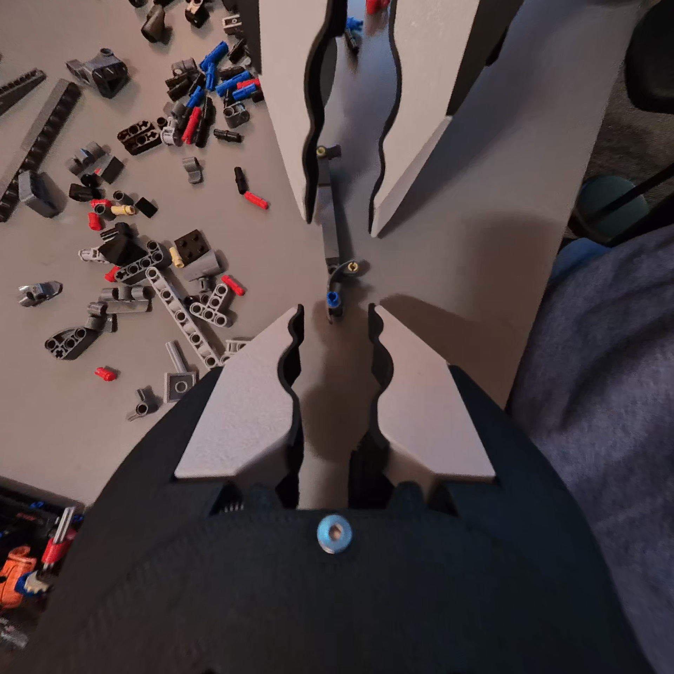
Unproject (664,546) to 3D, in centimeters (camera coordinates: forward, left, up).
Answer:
(12.4, -14.4, -9.2)

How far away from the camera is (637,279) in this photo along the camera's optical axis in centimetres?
17.8

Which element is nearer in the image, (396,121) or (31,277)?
(396,121)

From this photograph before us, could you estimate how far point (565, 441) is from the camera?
16.2 cm

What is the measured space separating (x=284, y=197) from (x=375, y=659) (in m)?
0.195

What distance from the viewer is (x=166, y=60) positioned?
0.191 metres

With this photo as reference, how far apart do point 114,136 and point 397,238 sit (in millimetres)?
197

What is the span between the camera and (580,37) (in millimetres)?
183

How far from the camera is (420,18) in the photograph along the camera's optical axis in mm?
90

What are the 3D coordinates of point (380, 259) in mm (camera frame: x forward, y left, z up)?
(171, -26, 47)

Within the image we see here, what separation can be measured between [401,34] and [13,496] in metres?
0.280

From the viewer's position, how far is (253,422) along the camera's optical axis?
74 millimetres

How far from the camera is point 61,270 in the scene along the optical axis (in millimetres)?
176

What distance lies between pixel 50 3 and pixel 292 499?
0.373 m

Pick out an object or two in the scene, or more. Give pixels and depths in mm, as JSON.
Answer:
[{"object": "blue pin", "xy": [332, 297], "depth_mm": 152}, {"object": "long dark grey toothed beam", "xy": [44, 146], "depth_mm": 184}, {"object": "printed booklet", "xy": [21, 565], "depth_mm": 137}, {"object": "grey table", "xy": [437, 262], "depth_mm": 169}]

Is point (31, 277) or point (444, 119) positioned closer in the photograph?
point (444, 119)

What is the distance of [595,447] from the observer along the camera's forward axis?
0.153 m

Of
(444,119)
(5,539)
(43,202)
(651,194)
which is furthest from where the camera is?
(651,194)
